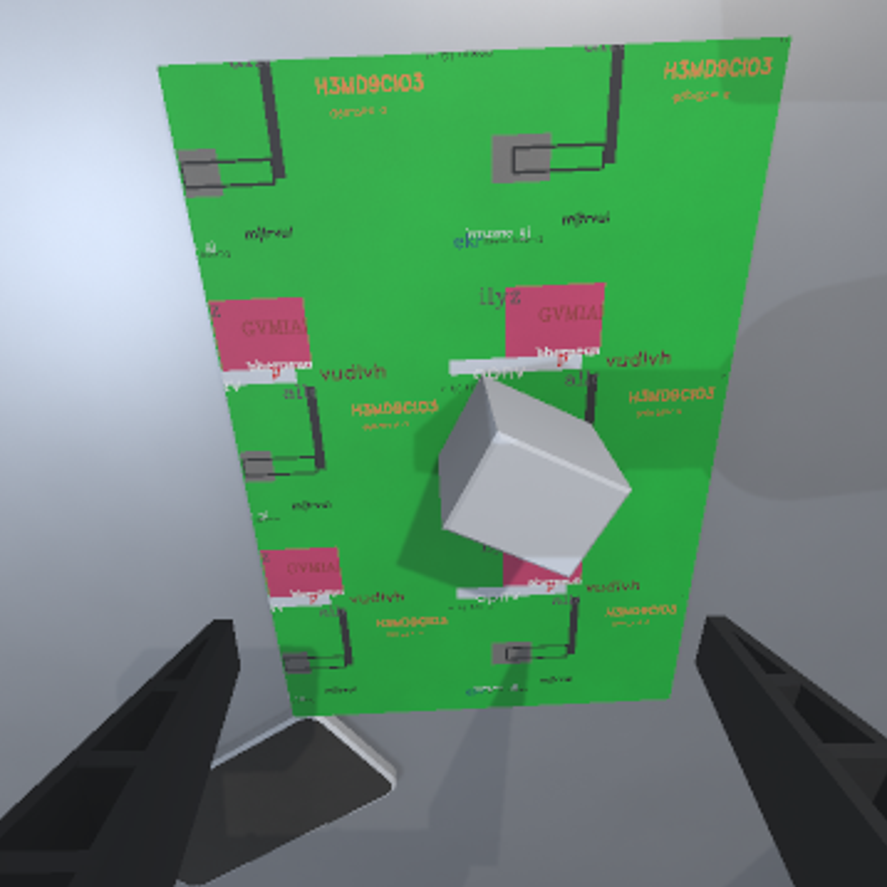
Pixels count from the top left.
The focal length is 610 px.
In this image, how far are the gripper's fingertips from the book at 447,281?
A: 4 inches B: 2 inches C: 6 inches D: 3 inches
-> A
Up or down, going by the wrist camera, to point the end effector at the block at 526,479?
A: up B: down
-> A
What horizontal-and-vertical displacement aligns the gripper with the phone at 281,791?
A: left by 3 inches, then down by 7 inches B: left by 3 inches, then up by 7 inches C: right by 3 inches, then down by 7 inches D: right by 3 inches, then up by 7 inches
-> A
